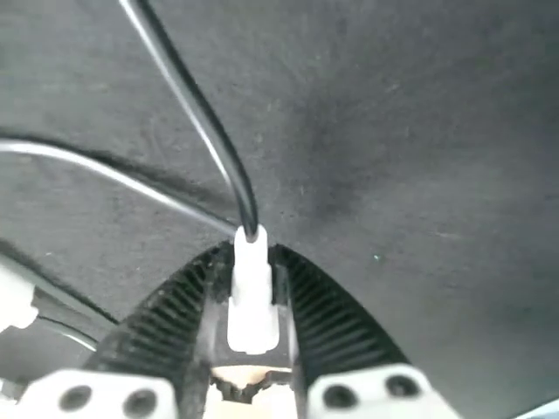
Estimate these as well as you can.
### Checking: how far is the point at x=52, y=401 from my camera right now, in centimeters?
About 7.3 cm from the camera.

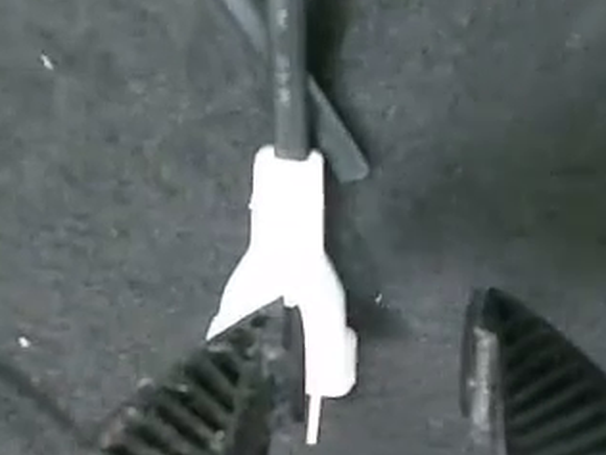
### Checking: how far is the loose plug at x=292, y=269 from my camera right now, in centimeters?
About 13.1 cm from the camera.

